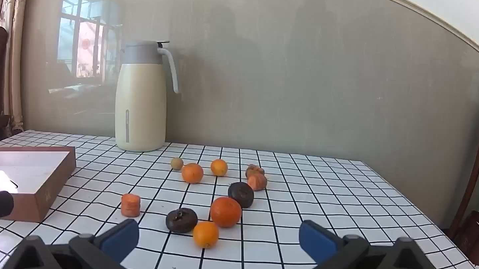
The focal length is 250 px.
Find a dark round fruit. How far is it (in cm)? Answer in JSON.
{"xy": [239, 191], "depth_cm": 38.0}
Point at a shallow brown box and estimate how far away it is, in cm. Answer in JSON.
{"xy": [33, 175], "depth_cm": 39.2}
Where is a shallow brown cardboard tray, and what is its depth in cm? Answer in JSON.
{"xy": [31, 207], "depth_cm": 26.3}
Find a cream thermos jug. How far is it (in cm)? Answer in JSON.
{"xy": [140, 91], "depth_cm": 53.4}
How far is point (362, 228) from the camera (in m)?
0.34
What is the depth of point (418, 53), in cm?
54.9
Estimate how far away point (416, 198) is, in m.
0.71
